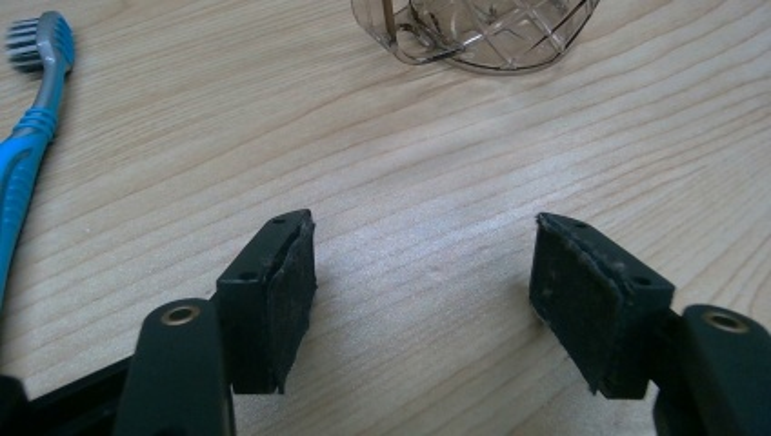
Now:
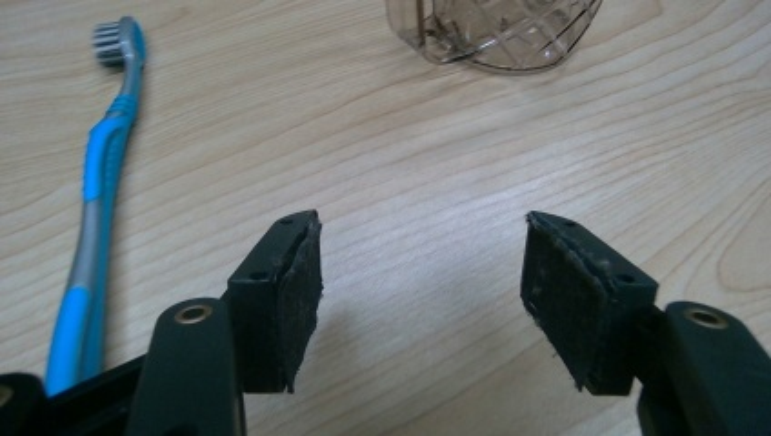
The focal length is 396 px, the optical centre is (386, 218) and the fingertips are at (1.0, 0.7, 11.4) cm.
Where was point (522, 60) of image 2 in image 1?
[513, 58]
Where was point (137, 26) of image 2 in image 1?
[64, 23]
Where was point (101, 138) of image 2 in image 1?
[3, 162]
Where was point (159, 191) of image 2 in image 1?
[77, 226]
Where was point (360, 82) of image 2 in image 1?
[325, 87]
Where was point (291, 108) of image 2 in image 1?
[242, 119]
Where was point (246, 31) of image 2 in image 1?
[195, 28]
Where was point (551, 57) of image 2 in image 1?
[547, 53]
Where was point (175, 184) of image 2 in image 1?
[97, 216]
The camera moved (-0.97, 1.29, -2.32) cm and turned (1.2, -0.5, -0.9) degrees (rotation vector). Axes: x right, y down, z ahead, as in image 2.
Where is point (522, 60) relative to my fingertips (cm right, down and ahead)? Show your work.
Match in image 1: (513, 58)
Lens distortion: small
Without the rotation = (513, 58) rotated by (-1.2, 0.5, 0.9) degrees = (518, 69)
Disparity in y = 69 - 60 = 9 px, too small to triangulate
Depth by eye ≈ 16.7 cm
Right of the camera = (x - centre x) * depth / focal length = (522 - 386) * 16.7 / 396 = 5.7 cm
Down from the camera = (y - centre y) * depth / focal length = (60 - 218) * 16.7 / 396 = -6.7 cm
Offset = (right, down, depth) - fingertips = (5.7, -6.7, 16.7) - (1.0, 0.7, 11.4) = (4.7, -7.4, 5.3) cm
Would the fingertips close on that exact spot? no
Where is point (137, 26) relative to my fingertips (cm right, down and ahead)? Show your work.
Match in image 1: (64, 23)
Lens distortion: small
Without the rotation = (64, 23) rotated by (-1.2, 0.5, 0.9) degrees = (76, 30)
Disparity in x = 76 - 137 = -61 px
Pixels from centre = 76 - 386 = -310 px
Depth = (focal length * move right - pixels from centre * move ahead) / disparity = (396 * (-0.97) - (-310) * (-2.32)) / (-61) = (-384.12 - 719.2) / (-61) = -1103.32 / (-61) = 18.1 cm
Right of the camera ≈ -11.5 cm
Down from the camera ≈ -8.9 cm
Offset = (right, down, depth) - fingertips = (-11.5, -8.9, 18.1) - (1.0, 0.7, 11.4) = (-12.5, -9.6, 6.7) cm
Would the fingertips close on that exact spot? no
